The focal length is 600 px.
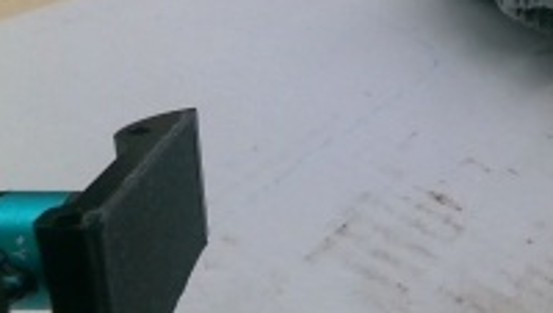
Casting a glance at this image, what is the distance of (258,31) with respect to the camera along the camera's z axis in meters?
0.370

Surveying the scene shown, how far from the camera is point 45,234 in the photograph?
0.073 metres

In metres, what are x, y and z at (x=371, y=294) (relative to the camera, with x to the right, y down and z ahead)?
(0.036, 0.052, 0.224)

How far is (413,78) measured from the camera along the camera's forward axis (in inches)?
13.37

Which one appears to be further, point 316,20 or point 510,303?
point 316,20

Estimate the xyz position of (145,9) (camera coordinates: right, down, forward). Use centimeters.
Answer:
(-8.0, -9.1, 38.4)

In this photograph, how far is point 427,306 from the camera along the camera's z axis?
0.724 feet

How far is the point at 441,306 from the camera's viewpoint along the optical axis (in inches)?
8.68

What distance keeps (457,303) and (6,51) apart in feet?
0.874

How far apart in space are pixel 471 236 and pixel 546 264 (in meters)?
0.032

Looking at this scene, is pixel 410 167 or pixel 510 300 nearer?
pixel 510 300

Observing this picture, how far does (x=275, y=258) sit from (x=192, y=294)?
1.33 inches

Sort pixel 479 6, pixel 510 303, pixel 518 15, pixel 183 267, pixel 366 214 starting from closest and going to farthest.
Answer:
pixel 183 267 < pixel 510 303 < pixel 366 214 < pixel 518 15 < pixel 479 6

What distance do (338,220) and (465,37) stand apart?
0.628ft

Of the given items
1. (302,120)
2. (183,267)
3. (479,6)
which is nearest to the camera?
(183,267)

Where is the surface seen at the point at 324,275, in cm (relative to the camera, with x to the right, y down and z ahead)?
(1.9, 4.5, 23.1)

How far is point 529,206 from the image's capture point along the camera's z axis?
26.2 centimetres

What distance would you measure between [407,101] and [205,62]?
0.114m

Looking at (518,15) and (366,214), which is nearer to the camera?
(366,214)

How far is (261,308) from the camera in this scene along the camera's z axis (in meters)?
0.219

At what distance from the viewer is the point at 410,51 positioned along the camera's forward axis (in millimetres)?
363

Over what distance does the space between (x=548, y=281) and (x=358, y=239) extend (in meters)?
0.079

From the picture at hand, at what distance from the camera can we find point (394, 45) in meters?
0.366
